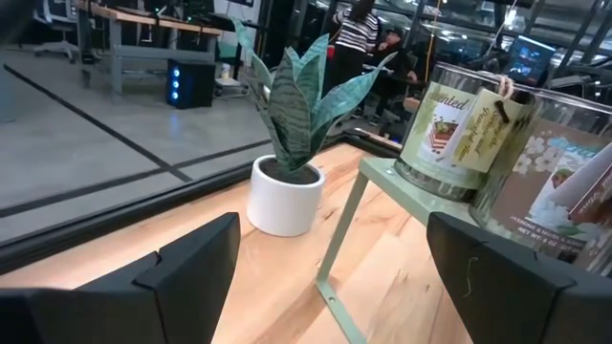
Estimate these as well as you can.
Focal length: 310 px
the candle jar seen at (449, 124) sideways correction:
86 millimeters right
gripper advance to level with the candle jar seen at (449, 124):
112 millimeters
